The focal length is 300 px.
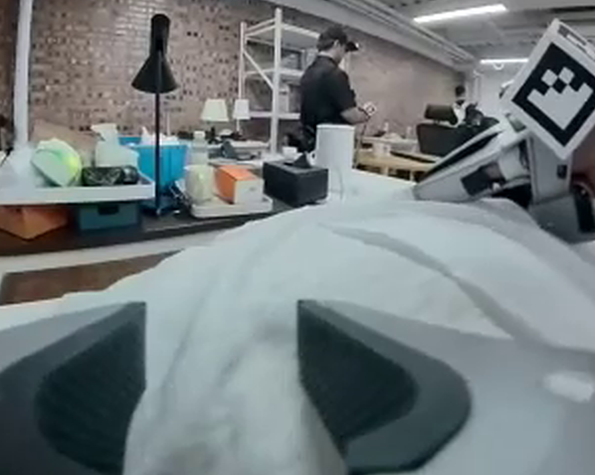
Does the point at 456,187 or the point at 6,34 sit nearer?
the point at 456,187

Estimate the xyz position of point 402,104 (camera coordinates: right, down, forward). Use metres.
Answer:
(1.906, -2.177, 4.926)

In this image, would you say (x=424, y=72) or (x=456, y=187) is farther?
(x=424, y=72)

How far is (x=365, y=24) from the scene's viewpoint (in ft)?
12.292

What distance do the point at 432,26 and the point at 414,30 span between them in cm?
82.6

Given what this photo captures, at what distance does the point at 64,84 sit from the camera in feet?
5.748

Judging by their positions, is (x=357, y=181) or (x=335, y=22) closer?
(x=357, y=181)

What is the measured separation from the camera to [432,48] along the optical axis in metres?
5.028

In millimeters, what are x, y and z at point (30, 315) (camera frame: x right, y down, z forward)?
(-318, 120, 290)

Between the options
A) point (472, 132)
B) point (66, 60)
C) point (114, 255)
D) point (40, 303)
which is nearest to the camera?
point (40, 303)

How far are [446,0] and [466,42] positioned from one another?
5.263ft

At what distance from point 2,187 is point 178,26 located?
266.2 cm

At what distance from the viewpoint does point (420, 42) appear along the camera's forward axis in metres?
4.756

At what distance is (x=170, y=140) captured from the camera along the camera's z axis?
995 mm

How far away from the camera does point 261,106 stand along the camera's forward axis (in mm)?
3085

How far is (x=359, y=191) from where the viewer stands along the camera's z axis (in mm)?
1102

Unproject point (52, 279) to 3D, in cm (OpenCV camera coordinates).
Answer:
(-139.5, 33.1, 143.6)

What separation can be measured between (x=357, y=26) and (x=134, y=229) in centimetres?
439.9

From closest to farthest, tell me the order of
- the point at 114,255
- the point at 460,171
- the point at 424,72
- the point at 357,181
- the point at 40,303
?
the point at 460,171
the point at 40,303
the point at 114,255
the point at 357,181
the point at 424,72

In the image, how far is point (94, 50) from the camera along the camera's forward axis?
70.97 inches

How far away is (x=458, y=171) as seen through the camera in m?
0.257

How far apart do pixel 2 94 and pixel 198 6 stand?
6.623 ft

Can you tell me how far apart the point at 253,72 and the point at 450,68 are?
529.1 centimetres
